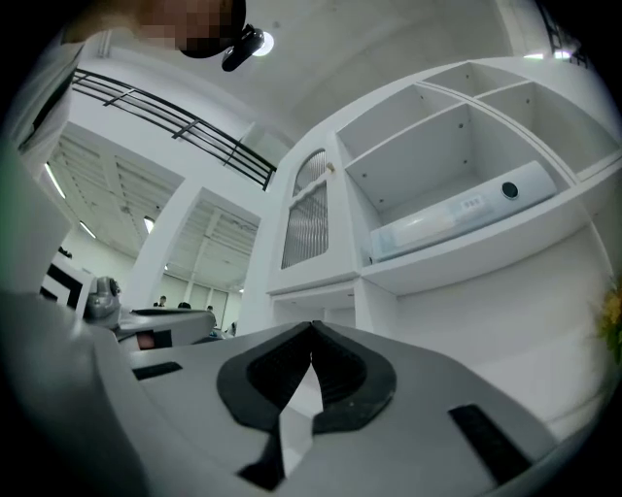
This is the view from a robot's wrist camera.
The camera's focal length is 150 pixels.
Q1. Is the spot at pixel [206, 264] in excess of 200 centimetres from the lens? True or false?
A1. true

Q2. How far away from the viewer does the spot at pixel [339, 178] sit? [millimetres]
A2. 365 millimetres

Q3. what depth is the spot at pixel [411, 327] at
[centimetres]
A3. 31.6 centimetres

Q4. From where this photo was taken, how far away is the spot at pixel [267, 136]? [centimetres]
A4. 303.2 centimetres

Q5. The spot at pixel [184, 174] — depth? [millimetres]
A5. 1161 millimetres

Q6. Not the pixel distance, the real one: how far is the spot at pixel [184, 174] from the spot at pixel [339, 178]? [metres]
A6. 1.742 metres

